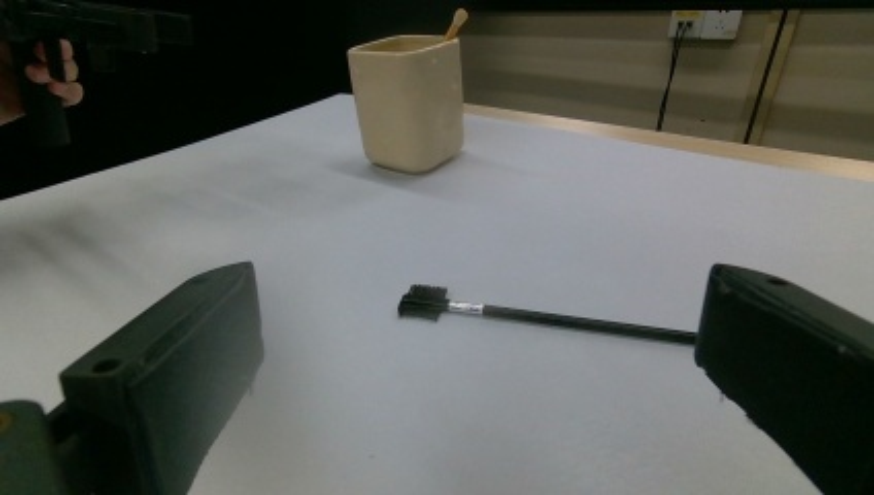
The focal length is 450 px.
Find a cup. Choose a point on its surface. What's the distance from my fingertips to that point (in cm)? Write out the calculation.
Where the fingertips would meet: at (472, 272), depth ≈ 11.2 cm
Cup: at (405, 67), depth ≈ 36.6 cm
Ahead = object depth − fingertip depth = 36.6 − 11.2 = 25.4 cm
Right of the fingertips ≈ -3.5 cm
Down from the fingertips ≈ -15.3 cm
Straight-line distance = √(ahead² + right² + down²) = √(25.4² + (-3.5)² + (-15.3)²) = 29.9 cm
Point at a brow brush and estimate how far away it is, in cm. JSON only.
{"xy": [425, 304], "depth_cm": 26.3}
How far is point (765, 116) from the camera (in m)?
1.257
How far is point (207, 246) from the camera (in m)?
0.346
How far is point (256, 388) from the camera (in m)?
0.225
